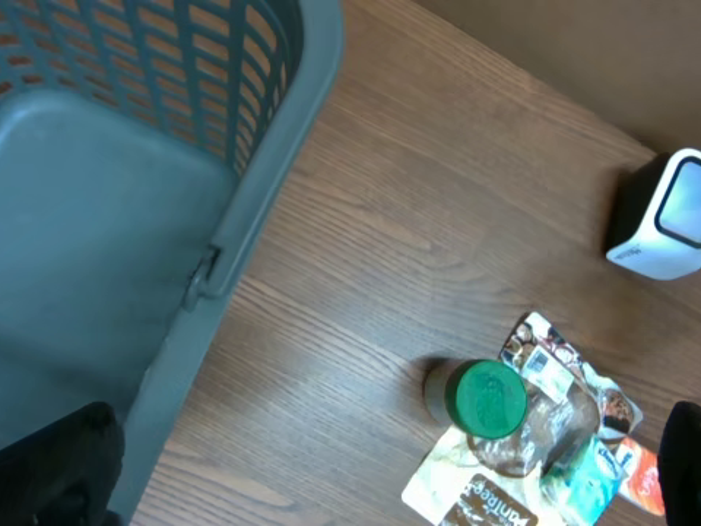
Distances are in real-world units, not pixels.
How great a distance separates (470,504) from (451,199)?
0.310m

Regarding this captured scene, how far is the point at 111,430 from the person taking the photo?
9.4 cm

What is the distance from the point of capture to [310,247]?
48.0 cm

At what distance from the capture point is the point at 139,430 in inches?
7.00

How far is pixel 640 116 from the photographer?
21.96 inches

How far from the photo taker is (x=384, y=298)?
48.4 cm

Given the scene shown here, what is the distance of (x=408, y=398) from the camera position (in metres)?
0.470

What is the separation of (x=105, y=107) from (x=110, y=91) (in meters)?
0.035

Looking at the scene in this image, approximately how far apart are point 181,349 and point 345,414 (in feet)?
0.981

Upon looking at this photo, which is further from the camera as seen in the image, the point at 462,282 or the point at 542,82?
the point at 542,82

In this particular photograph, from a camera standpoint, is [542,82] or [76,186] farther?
[542,82]

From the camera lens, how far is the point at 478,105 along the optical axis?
1.790ft

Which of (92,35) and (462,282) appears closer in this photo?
(92,35)

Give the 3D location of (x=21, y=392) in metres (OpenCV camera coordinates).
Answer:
(-0.273, 0.107, 0.396)

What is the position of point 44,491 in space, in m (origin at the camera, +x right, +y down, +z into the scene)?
(-0.048, 0.036, 0.075)

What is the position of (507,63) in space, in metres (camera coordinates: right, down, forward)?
(0.189, -0.240, 0.564)

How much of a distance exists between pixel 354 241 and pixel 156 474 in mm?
280

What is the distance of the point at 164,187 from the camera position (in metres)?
0.449

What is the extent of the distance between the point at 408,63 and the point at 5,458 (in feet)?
1.796

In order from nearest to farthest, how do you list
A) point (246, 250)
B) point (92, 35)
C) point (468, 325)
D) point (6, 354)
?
point (246, 250), point (92, 35), point (6, 354), point (468, 325)

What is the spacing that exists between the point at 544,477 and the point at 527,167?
1.083ft

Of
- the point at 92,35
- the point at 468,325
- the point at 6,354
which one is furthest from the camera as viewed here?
the point at 468,325

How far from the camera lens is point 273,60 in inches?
10.68
